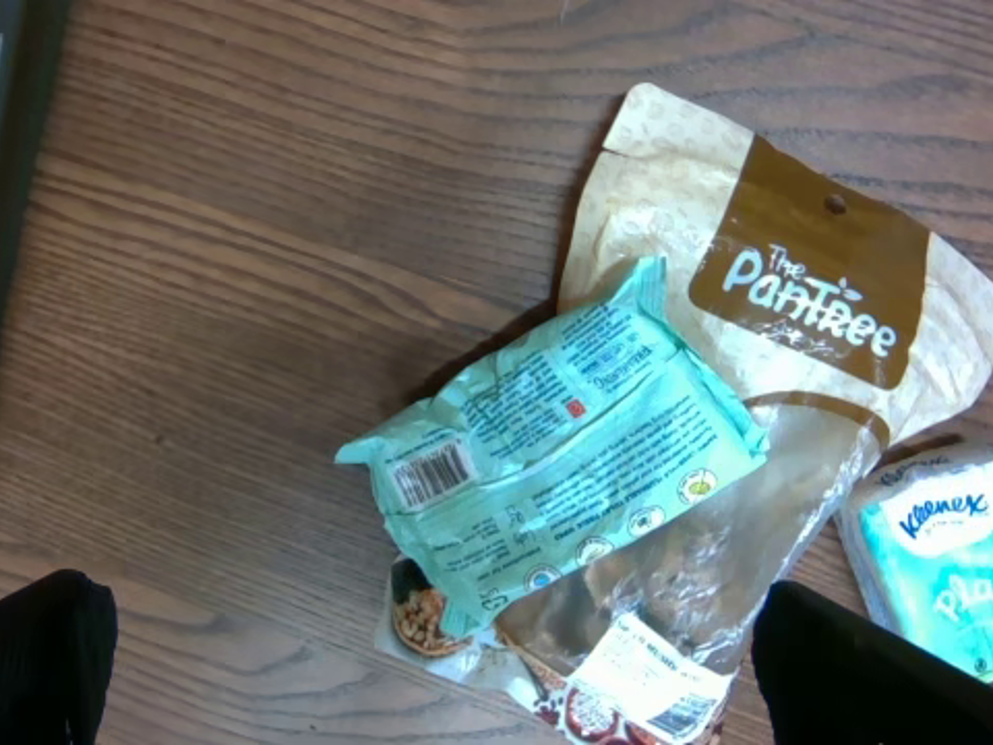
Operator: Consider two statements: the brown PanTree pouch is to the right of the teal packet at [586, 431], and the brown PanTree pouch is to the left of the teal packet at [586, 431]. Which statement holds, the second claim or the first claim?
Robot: the first claim
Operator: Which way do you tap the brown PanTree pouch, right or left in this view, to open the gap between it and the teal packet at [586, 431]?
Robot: right
